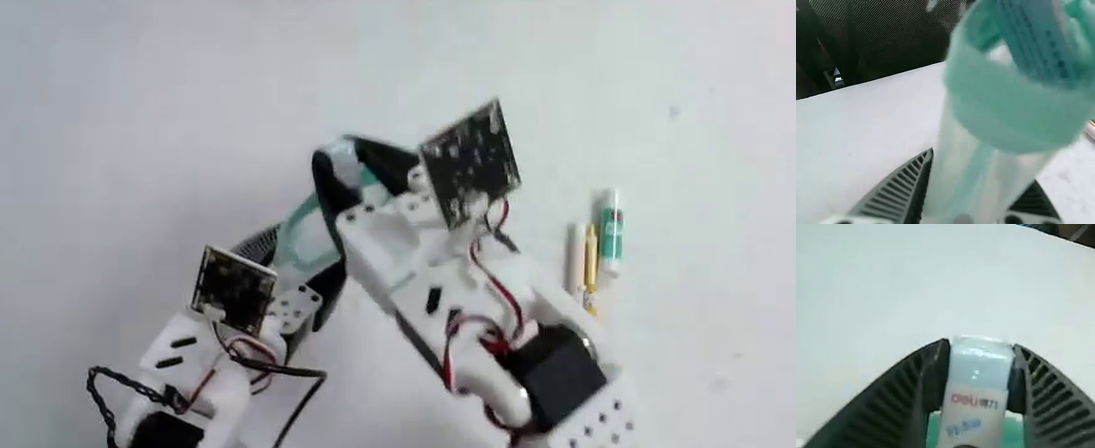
does the point at (x=805, y=269) exceed 20 cm in distance from the camera
(Y/N)
Answer: Y
does the point at (x=831, y=347) exceed 30 cm in distance from the camera
(Y/N)
Answer: Y
does the point at (x=957, y=318) exceed 20 cm in distance from the camera
(Y/N)
Answer: Y
does the point at (x=882, y=328) exceed 90 cm in distance from the camera
(Y/N)
Answer: N
